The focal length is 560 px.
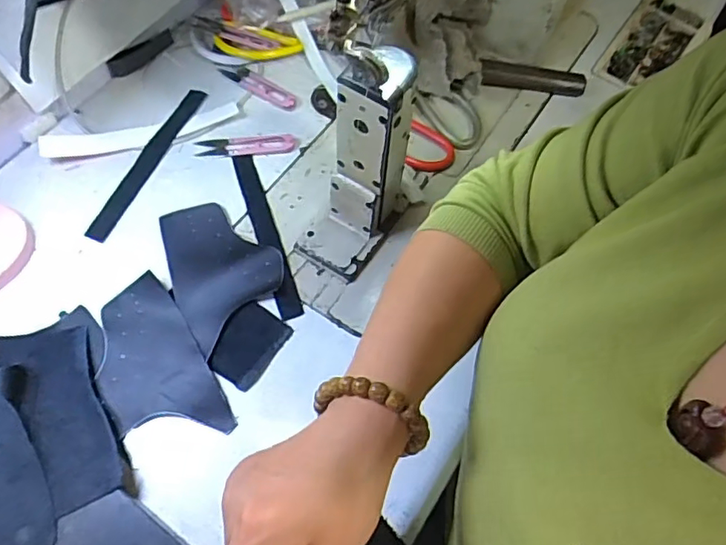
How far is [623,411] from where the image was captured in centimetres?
25.1

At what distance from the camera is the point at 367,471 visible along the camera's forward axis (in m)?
0.261

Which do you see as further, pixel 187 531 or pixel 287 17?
pixel 287 17

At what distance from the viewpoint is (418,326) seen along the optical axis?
0.313 metres

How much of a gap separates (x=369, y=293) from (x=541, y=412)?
0.858ft

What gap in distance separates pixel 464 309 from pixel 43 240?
0.417 meters

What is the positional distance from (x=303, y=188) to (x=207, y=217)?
0.328 feet

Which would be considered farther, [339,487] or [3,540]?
[3,540]

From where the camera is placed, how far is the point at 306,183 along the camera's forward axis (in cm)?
57.9

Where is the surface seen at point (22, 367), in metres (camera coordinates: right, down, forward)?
(-0.273, 0.076, 0.450)

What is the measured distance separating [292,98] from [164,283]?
0.250 metres

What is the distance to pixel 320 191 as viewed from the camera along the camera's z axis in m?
0.571

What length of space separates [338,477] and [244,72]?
0.522 meters

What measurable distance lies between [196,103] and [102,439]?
0.374 meters

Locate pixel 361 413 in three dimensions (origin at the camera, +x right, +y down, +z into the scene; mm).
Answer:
(-1, 70, 279)

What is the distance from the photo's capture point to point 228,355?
0.489 metres

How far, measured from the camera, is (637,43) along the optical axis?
2.249 ft

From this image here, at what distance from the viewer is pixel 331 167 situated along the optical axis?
58.9 centimetres

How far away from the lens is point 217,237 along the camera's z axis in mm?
543

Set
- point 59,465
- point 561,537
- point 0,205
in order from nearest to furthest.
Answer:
point 561,537
point 59,465
point 0,205

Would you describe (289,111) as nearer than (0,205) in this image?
No

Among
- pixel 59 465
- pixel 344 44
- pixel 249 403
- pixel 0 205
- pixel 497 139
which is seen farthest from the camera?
pixel 497 139

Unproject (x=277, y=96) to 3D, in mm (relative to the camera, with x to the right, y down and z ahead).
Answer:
(-96, -197, 630)
